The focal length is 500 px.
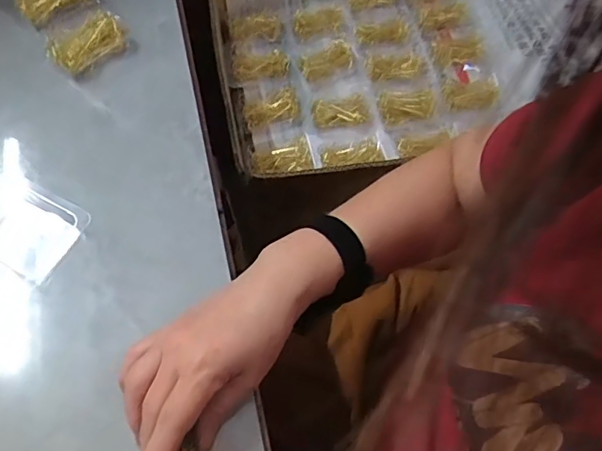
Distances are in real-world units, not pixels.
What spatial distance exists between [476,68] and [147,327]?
53.4cm

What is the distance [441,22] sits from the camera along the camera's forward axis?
70.3 centimetres

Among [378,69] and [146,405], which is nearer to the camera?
[146,405]

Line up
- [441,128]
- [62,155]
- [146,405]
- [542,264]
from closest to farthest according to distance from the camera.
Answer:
[542,264] < [146,405] < [62,155] < [441,128]

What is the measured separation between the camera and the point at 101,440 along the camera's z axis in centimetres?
34.7

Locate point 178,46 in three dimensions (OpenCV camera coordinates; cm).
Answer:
(-12.4, -18.1, 51.0)

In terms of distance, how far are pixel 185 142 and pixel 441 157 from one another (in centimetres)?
22.6

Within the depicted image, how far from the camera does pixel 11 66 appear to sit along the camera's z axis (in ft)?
1.603

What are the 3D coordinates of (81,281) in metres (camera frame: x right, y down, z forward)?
(-0.174, 0.044, 0.397)

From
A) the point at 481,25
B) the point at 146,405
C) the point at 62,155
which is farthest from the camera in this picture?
the point at 481,25

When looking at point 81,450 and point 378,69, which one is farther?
point 378,69

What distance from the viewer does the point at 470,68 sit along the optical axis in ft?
2.183

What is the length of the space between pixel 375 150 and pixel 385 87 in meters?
0.095

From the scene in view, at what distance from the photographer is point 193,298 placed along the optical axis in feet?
1.290

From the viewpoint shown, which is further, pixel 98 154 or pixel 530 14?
pixel 530 14

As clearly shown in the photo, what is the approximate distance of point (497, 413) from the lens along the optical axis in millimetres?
284

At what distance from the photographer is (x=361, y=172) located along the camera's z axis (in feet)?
1.772

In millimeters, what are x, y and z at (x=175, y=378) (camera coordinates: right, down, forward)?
(-78, 95, 314)

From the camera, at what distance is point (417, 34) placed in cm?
69.9

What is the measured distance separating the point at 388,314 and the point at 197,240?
0.214m

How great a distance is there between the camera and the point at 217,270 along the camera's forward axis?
0.403 metres

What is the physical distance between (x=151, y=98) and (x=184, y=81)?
36 mm

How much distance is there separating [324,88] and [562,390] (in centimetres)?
50.7
